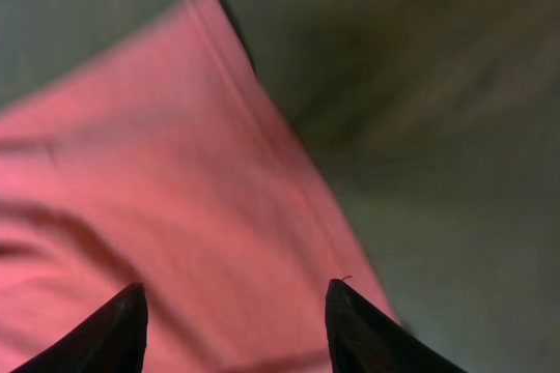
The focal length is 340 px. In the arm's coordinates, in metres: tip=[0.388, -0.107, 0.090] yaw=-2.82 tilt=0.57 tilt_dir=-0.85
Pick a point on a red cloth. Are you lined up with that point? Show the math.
Red cloth: pixel (138, 179)
Where the gripper would land: (275, 262)
Offset right in the picture: about -0.086 m
Offset up in the picture: about 0.049 m
Picture right, in the arm's axes = (cos(yaw), sin(yaw)) = (cos(-2.82), sin(-2.82)) = (-0.949, -0.316)
Picture up, in the arm's axes = (-sin(yaw), cos(yaw)) = (0.316, -0.949)
Move = offset right * picture right + offset up * picture up = -0.086 * (-0.949, -0.316) + 0.049 * (0.316, -0.949) = (0.097, -0.019) m
Goal = tip + move = (0.388, -0.107) + (0.097, -0.019) = (0.485, -0.126) m
Distance to move = sqrt(0.097^2 + (-0.019)^2) = 0.099 m
Lined up (within 0.02 m)? 0.099 >= 0.02, so no
